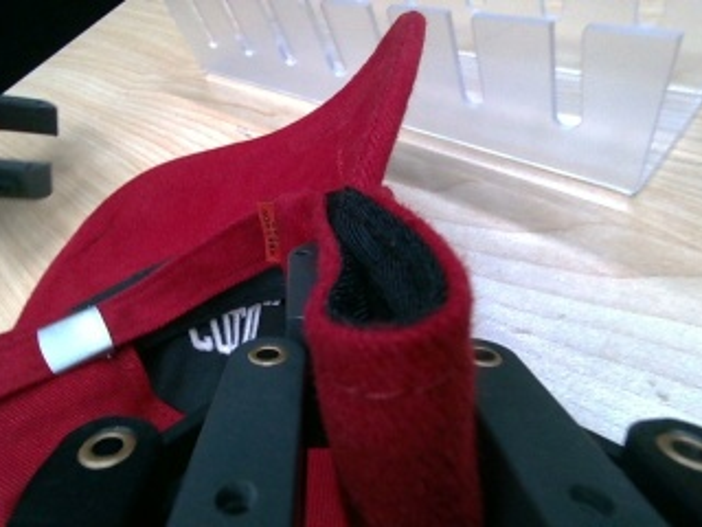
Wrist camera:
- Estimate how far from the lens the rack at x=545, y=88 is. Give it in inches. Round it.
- 7 in
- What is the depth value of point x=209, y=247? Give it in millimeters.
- 180 mm
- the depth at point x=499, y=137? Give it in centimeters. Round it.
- 22 cm
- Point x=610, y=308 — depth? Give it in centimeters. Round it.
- 17 cm
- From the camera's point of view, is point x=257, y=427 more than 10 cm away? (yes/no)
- no
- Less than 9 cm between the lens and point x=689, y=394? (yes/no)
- no
